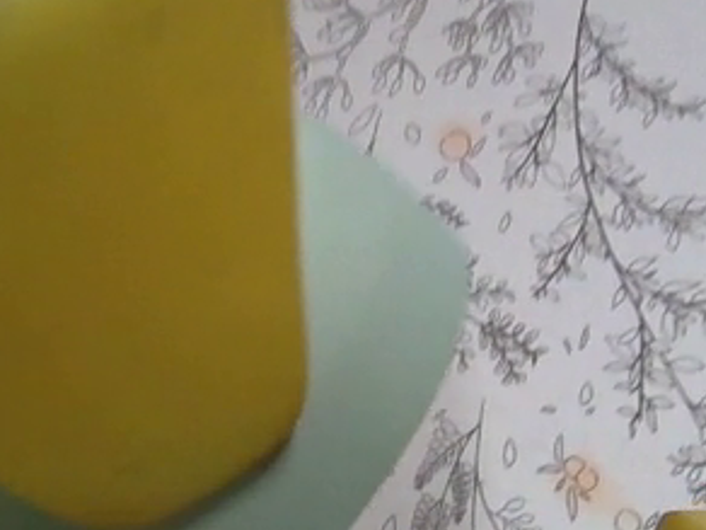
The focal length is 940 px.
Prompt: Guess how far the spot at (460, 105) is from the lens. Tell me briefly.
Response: Depth: 279 mm.

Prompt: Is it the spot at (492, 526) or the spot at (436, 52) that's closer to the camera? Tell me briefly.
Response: the spot at (492, 526)

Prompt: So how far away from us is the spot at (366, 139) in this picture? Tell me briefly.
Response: Approximately 286 mm.

